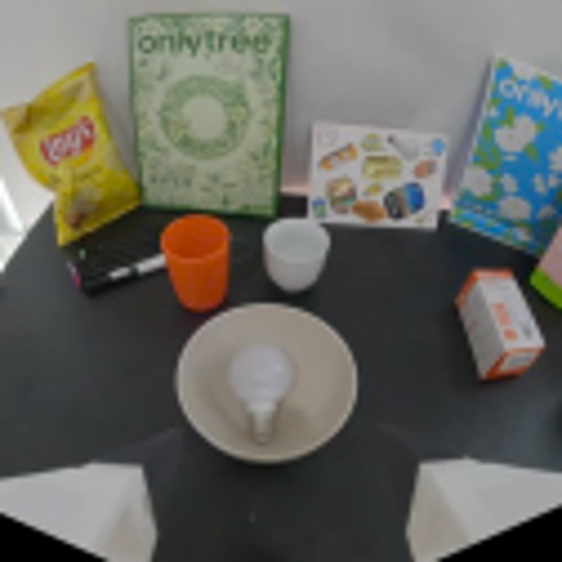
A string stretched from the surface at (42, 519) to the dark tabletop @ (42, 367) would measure 37.2cm.
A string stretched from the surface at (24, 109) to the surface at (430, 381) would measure 59.5cm.
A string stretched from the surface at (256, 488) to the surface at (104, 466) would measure 24.5cm.
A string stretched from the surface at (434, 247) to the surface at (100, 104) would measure 53.3cm.
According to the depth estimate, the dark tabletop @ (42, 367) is 37.4cm from the camera.
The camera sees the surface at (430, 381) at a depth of 39.8cm.
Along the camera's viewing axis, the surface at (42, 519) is 6.9cm out.
